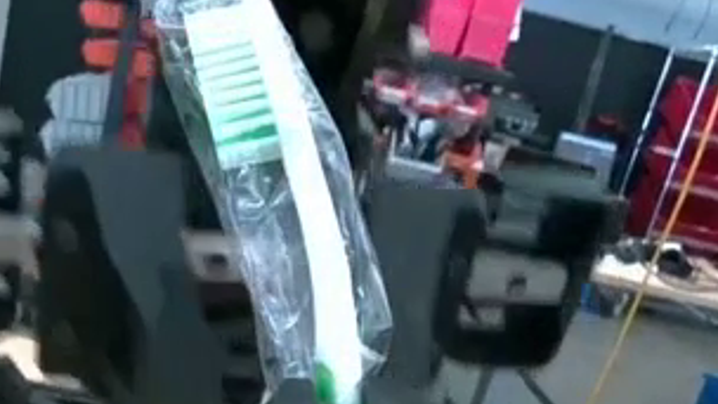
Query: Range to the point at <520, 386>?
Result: It's about 3.12m away.
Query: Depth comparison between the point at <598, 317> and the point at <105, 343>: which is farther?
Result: That would be the point at <598, 317>.
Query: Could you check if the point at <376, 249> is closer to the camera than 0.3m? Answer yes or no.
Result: Yes.
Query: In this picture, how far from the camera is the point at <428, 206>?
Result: Close to 0.18m.
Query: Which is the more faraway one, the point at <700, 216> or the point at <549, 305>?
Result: The point at <700, 216> is more distant.
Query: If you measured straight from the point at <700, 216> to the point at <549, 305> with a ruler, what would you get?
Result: approx 4.43m
